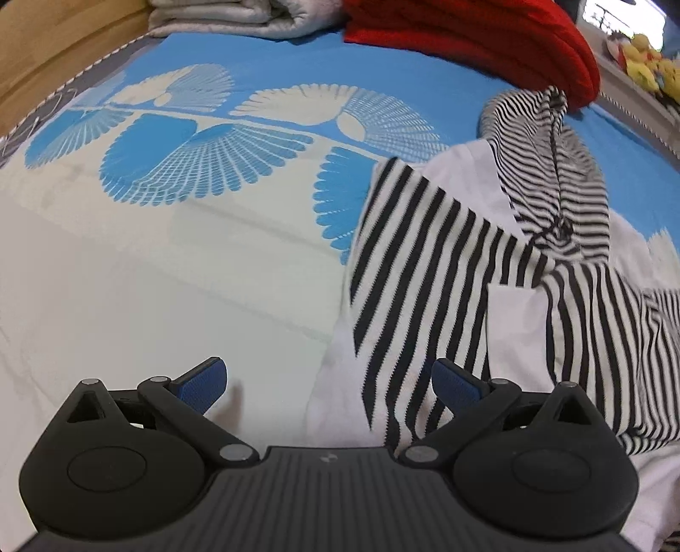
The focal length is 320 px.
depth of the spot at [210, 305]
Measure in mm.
220

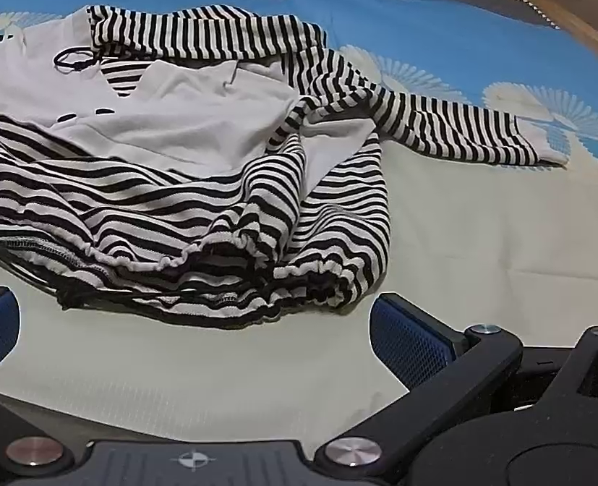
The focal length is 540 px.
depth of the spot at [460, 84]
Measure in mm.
820

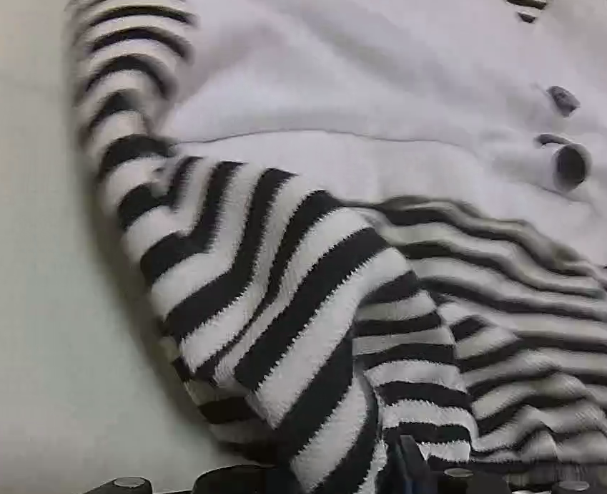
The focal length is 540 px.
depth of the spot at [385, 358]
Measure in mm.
156

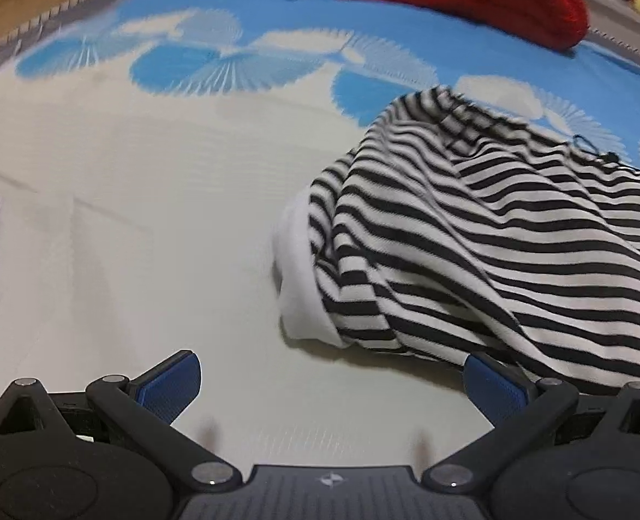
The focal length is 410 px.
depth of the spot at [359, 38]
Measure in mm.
602

